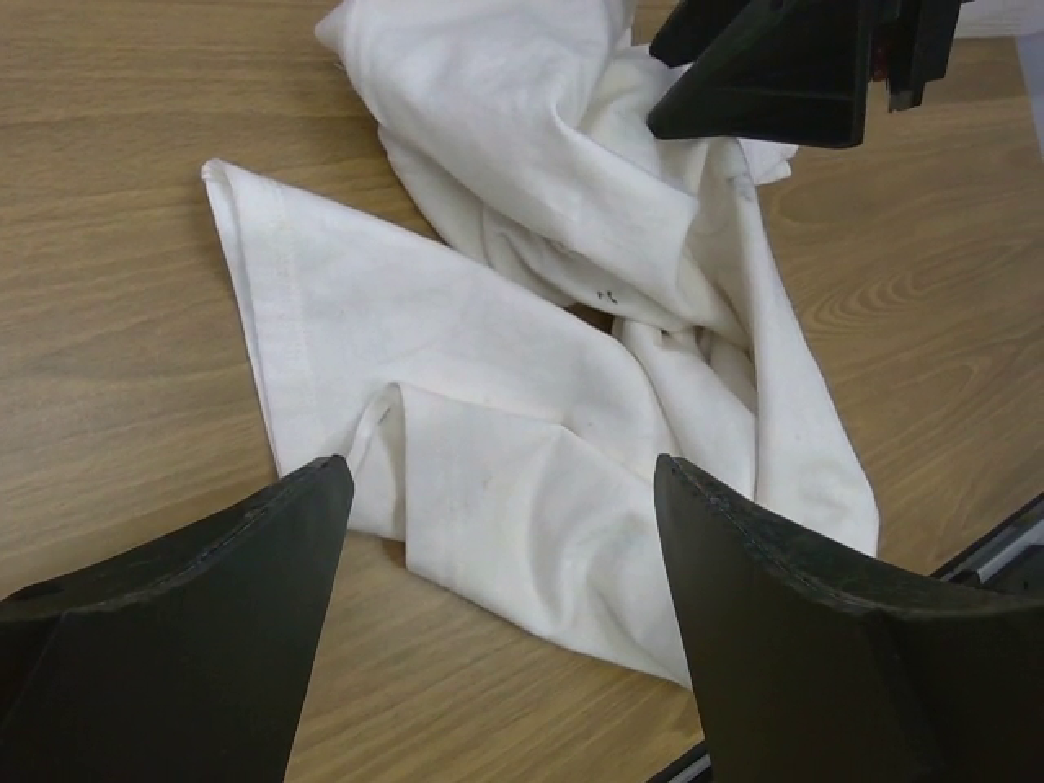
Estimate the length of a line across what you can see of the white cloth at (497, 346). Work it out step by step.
Actual size: about 20.1 cm
Edge pixels: (261, 402), (778, 280)
Size in the image = sqrt((778 - 261)^2 + (402 - 280)^2) = 531 px
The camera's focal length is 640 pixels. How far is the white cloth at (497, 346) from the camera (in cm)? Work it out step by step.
Depth = focal length * actual size / size in the image = 640 * 20.1 / 531 = 24.2 cm
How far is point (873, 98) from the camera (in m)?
0.44
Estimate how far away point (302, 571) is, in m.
0.12
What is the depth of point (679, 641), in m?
0.27
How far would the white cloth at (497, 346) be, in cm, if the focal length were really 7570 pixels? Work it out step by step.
Depth = focal length * actual size / size in the image = 7570 * 20.1 / 531 = 286.5 cm
